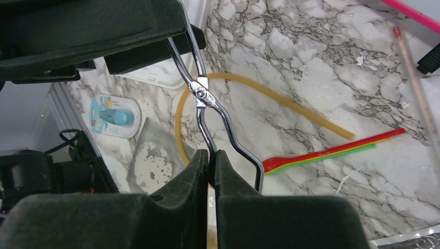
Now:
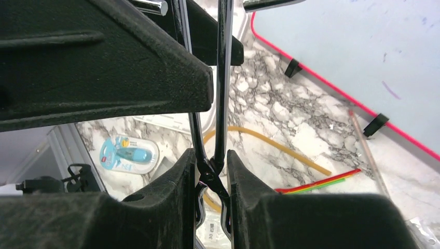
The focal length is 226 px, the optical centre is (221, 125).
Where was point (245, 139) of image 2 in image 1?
[233, 90]
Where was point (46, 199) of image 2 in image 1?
on the gripper
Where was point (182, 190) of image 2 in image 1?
on the gripper
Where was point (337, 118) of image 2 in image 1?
[371, 44]
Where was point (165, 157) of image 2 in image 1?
[147, 118]
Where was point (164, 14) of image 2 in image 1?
out of view
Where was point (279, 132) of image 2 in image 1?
[279, 75]
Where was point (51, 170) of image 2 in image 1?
[55, 135]
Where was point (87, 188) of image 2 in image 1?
[84, 153]
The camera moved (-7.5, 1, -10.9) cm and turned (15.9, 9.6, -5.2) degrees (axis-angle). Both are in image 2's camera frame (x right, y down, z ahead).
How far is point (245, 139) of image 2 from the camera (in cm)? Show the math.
In image 1: (233, 90)
Lens distortion: small
With the camera's turn undone = (233, 90) rotated by (-15.9, -9.6, 5.2) degrees = (195, 153)
Shift in x = 195 - 245 = -50 px
Pixels from centre = 195 - 221 = -26 px
Depth = (focal length * move right - pixels from centre * move ahead) / shift = (226 * (-7.5) - (-26) * (-10.9)) / (-50) = (-1695 - 283.4) / (-50) = -1978.4 / (-50) = 39.6 cm
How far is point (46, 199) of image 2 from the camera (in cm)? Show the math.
In image 1: it moves with the camera, so can't triangulate
Depth: about 3.4 cm
